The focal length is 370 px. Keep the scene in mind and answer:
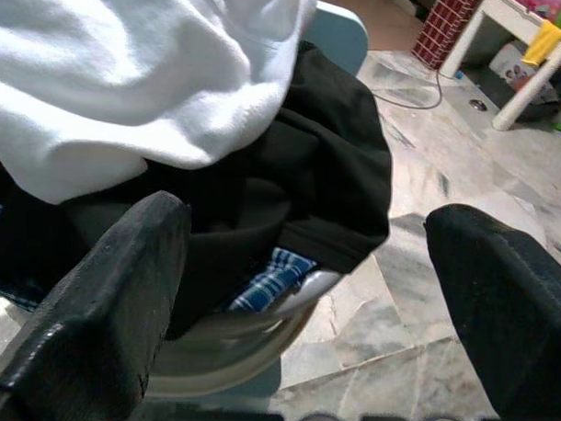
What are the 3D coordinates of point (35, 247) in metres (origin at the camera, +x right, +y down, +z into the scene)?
(-0.113, 0.017, 0.170)

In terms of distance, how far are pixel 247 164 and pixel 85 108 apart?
9.2cm

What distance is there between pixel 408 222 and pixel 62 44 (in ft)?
3.445

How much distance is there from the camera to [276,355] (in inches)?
13.66

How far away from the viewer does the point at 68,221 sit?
0.528 feet

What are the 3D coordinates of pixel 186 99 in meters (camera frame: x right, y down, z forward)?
(-0.045, -0.053, 0.178)

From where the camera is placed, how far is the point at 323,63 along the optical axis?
32.3cm

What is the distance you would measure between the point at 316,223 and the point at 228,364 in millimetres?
144

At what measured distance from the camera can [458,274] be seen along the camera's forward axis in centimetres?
8.7

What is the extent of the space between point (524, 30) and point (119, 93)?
1680 mm

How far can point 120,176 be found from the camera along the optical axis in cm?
16.6

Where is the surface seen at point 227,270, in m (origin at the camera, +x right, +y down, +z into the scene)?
(-0.027, 0.031, 0.190)

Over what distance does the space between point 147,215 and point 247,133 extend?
0.393ft

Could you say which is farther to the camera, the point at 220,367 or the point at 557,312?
the point at 220,367

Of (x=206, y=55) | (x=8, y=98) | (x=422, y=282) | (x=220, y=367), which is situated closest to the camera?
(x=8, y=98)

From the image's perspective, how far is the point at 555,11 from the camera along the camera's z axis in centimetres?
131.1

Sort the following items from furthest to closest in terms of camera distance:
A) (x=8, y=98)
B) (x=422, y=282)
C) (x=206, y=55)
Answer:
(x=422, y=282), (x=206, y=55), (x=8, y=98)

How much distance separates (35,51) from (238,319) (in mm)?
161

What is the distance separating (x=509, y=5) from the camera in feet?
4.619

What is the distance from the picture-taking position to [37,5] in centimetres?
15.4

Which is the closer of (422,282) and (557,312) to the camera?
(557,312)

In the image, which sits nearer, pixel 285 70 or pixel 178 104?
pixel 178 104

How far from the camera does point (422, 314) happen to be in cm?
92.7
